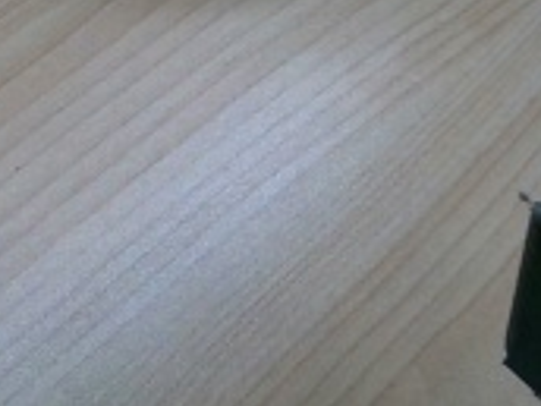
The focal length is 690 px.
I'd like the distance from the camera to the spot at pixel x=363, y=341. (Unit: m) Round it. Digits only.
0.13

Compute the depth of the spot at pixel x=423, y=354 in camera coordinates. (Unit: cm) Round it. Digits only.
13

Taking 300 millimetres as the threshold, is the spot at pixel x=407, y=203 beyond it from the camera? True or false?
False.

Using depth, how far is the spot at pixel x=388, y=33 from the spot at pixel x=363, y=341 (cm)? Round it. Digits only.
8

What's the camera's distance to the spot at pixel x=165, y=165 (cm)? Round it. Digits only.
15

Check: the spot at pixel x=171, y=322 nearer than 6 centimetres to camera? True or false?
False.

